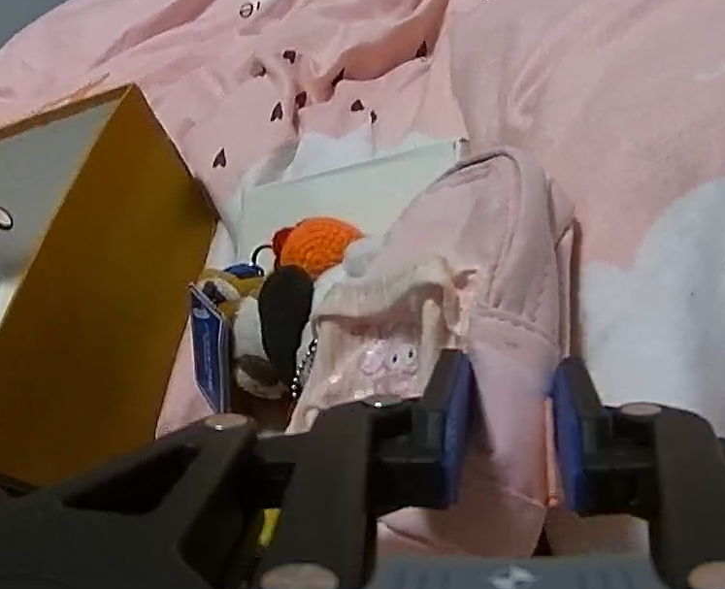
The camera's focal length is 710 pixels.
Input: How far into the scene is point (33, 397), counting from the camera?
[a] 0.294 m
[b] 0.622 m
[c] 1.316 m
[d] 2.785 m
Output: [a]
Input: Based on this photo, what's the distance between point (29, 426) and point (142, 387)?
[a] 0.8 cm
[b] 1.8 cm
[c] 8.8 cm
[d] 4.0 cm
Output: [c]
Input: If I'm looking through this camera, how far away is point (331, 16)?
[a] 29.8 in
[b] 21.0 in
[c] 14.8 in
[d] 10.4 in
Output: [b]
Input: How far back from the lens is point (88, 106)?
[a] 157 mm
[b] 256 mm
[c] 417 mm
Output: [c]
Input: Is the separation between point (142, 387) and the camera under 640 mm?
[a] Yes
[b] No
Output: [a]
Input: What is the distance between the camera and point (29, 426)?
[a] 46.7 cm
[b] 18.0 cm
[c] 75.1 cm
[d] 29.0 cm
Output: [d]
